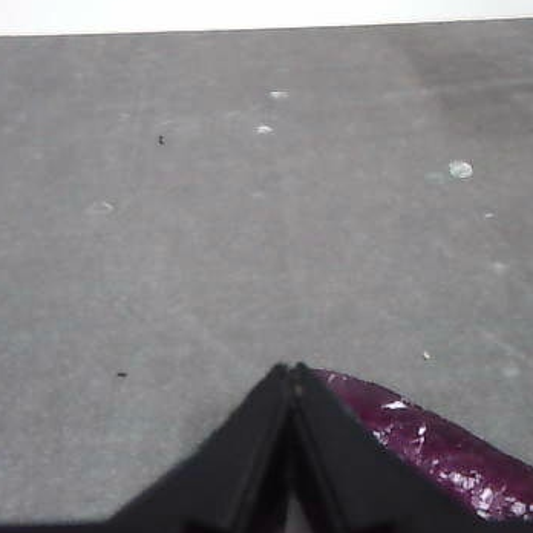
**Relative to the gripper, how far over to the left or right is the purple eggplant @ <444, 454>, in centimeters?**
4.7 to the right

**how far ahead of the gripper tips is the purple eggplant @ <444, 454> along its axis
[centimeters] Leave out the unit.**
7.2

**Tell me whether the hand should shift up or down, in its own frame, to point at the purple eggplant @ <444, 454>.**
down

